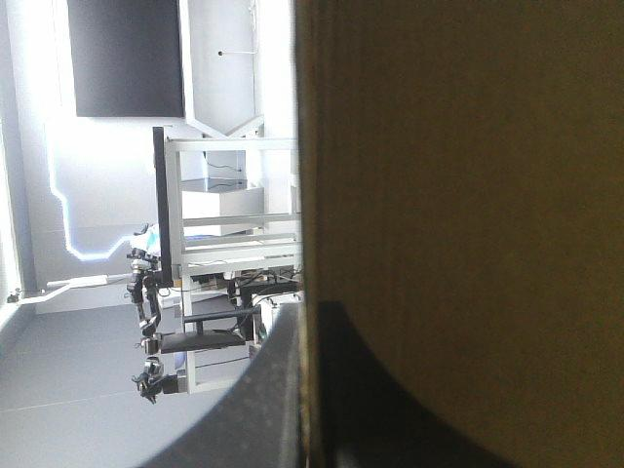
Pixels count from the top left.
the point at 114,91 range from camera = 470.9 cm.
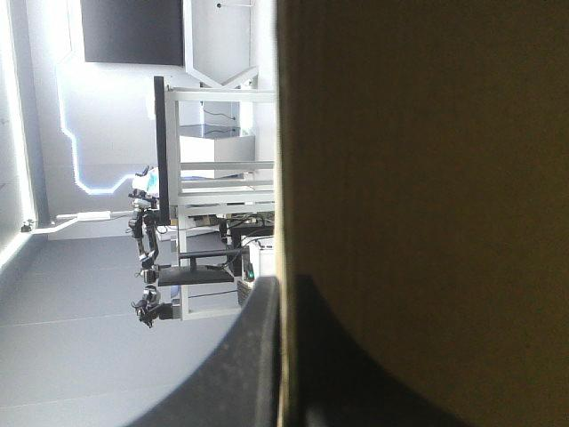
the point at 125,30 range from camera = 458.7 cm.
